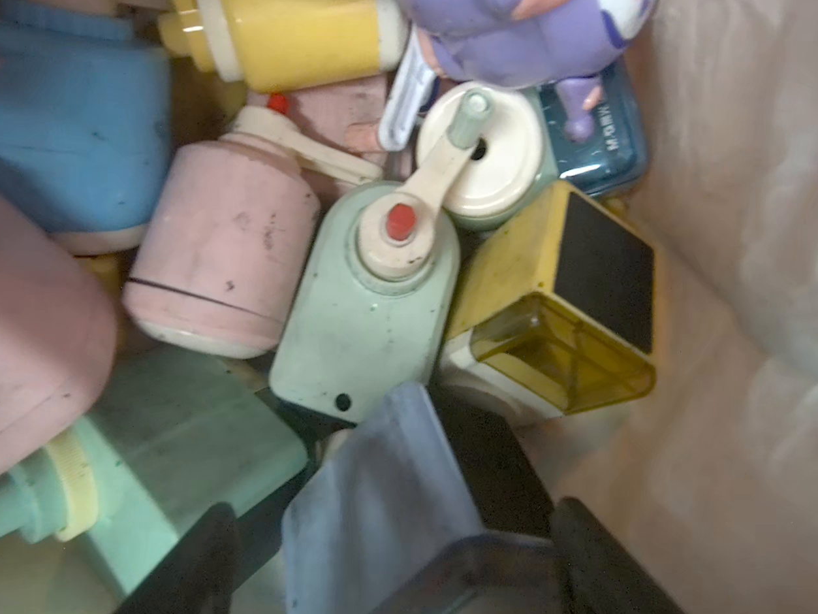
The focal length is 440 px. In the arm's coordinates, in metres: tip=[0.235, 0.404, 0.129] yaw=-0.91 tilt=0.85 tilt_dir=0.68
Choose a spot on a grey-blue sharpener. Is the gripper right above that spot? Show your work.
Grey-blue sharpener: at (371, 479)
Going straight down, the gripper lands at: (396, 523)
Error right in the picture ≈ -0.007 m
Error up in the picture ≈ 0.008 m
Picture right, in the arm's axes = (cos(yaw), sin(yaw)) = (cos(-0.91), sin(-0.91)) = (0.614, -0.790)
Picture up, in the arm's axes = (-sin(yaw), cos(yaw)) = (0.790, 0.614)
Move = error right · picture right + error up · picture up = -0.007 · (0.614, -0.790) + 0.008 · (0.790, 0.614) = (0.002, 0.010) m
New position = tip + move = (0.235, 0.404) + (0.002, 0.010) = (0.237, 0.414) m
Length of the move = √(0.002² + 0.010²) = 0.010 m
Lined up (within 0.02 m)? 0.010 < 0.02, so yes
